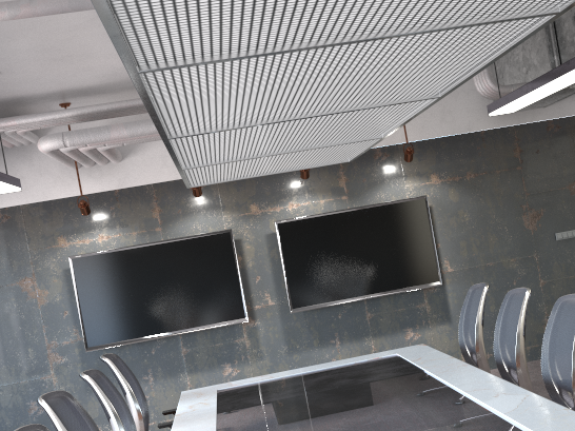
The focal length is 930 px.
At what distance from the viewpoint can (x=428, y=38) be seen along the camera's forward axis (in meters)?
3.10

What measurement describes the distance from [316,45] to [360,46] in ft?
0.88

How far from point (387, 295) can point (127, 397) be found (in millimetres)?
3902

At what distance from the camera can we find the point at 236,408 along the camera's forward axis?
19.4ft

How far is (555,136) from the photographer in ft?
32.6

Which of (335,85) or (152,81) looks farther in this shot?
(335,85)

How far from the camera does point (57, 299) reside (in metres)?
9.52

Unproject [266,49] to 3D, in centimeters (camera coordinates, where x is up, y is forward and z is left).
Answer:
(50, 283, 6)

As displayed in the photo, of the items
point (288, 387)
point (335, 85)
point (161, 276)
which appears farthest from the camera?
point (161, 276)

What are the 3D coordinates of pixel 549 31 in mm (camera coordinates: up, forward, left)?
(1590, 7941, -2253)

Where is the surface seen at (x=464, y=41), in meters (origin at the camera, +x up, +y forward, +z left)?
(0.61, 3.27, -0.62)

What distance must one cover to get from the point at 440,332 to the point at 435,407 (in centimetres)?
507

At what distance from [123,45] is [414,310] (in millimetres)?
7655

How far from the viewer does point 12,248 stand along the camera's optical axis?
951 cm

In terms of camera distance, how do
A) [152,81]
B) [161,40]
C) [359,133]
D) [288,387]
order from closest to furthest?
[161,40] < [152,81] < [359,133] < [288,387]

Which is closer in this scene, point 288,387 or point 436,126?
point 288,387

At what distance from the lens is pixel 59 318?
9511mm

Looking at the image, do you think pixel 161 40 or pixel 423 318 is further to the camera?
pixel 423 318

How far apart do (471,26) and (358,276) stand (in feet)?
22.0

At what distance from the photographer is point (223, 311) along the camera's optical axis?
374 inches

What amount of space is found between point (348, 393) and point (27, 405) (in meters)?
4.84

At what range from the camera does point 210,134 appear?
4667 mm

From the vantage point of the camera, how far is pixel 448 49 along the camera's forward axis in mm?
3359
